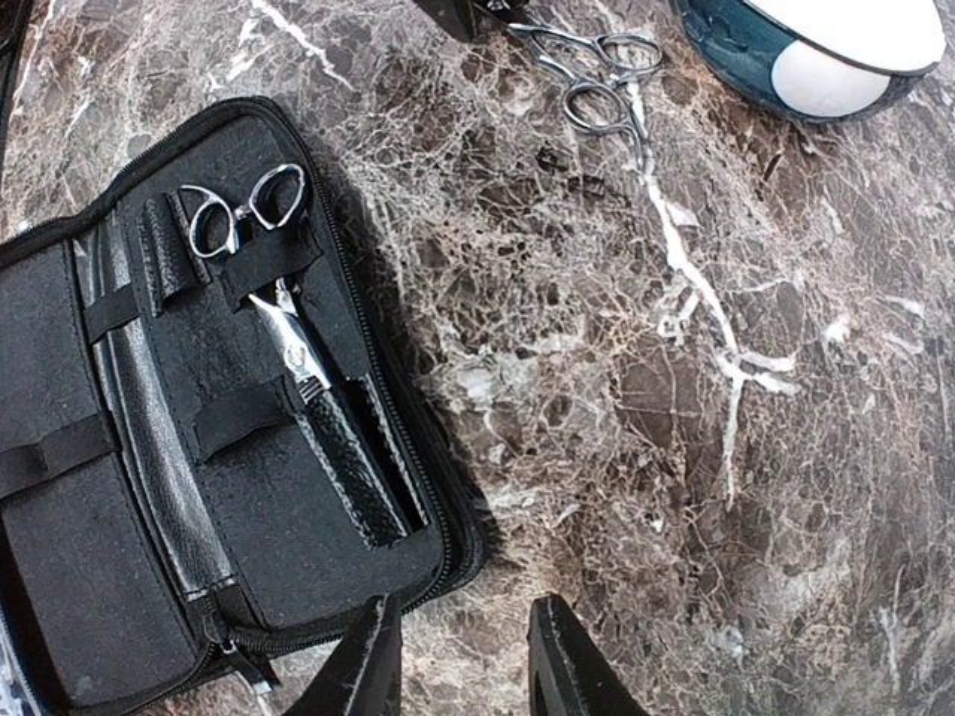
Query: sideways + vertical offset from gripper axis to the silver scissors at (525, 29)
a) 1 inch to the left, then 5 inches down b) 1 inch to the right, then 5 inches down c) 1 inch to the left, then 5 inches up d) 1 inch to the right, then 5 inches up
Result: d
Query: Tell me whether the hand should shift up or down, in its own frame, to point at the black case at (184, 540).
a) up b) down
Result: b
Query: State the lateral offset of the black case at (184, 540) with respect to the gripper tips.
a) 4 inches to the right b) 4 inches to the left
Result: b
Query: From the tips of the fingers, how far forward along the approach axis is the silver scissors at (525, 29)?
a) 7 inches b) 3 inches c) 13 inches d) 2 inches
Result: a
